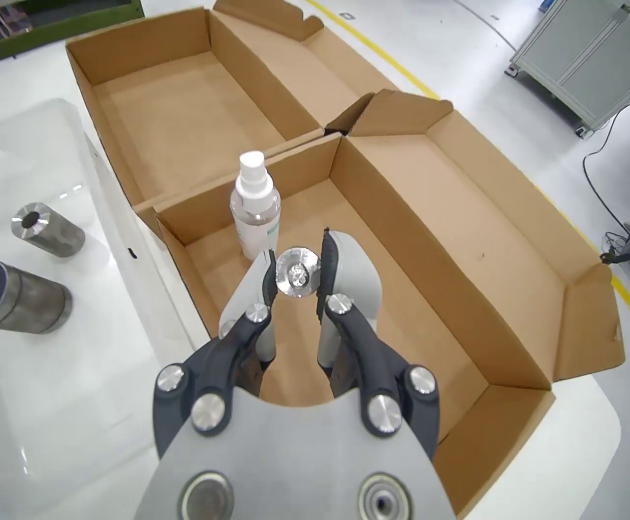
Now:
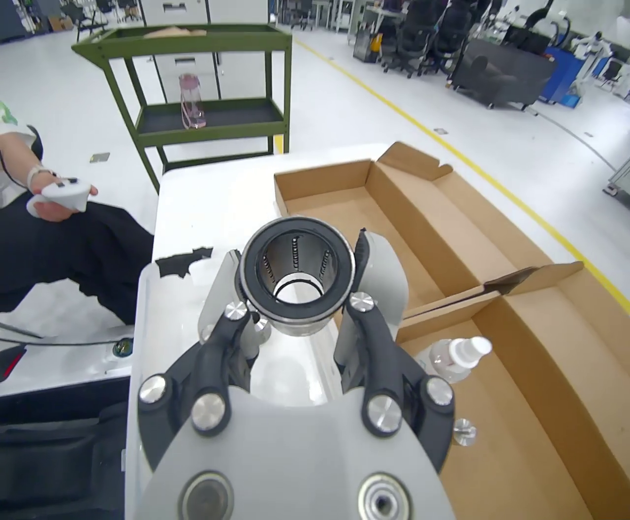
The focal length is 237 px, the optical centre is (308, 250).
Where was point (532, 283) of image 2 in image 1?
[381, 122]
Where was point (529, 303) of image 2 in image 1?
[383, 148]
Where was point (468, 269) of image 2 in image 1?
[310, 115]
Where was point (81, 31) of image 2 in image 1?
out of view
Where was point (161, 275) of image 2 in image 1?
out of view
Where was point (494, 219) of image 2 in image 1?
[367, 76]
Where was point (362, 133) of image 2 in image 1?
hidden
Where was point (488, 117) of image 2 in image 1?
[397, 0]
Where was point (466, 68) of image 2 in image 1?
out of view
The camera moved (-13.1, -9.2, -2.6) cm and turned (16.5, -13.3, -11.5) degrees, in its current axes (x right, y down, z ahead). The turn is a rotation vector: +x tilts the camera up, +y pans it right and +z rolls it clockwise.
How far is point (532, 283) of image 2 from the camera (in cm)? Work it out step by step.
Match in image 1: (381, 122)
Lens distortion: too large to triangulate
Depth ≈ 30.4 cm
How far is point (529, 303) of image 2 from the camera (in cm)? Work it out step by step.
Match in image 1: (383, 148)
Lens distortion: too large to triangulate
Depth ≈ 30.2 cm
